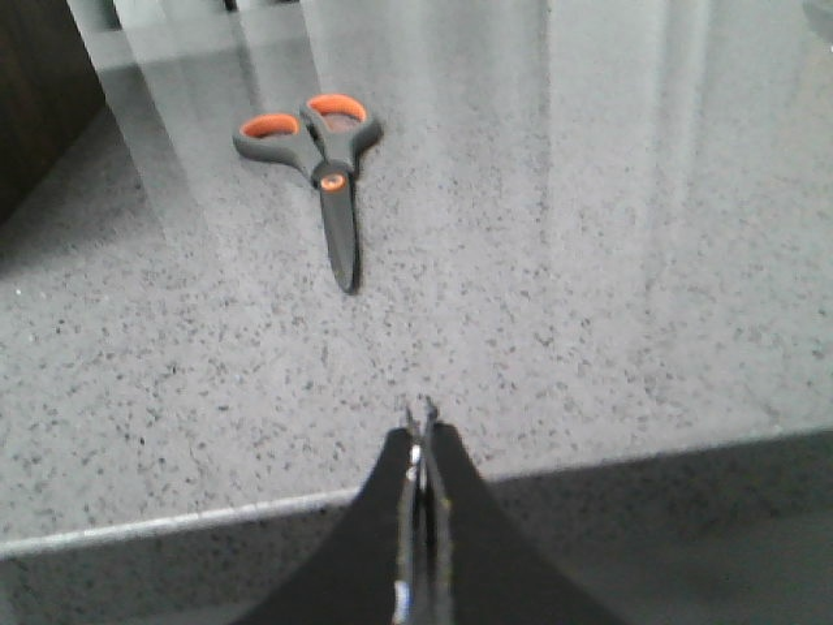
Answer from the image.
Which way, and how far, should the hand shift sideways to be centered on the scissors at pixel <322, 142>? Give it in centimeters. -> left 5.0 centimeters
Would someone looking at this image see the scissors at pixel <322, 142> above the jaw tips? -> yes
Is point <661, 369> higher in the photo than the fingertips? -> yes
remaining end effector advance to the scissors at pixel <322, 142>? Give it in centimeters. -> 25.0 centimeters
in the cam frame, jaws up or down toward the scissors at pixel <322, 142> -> up
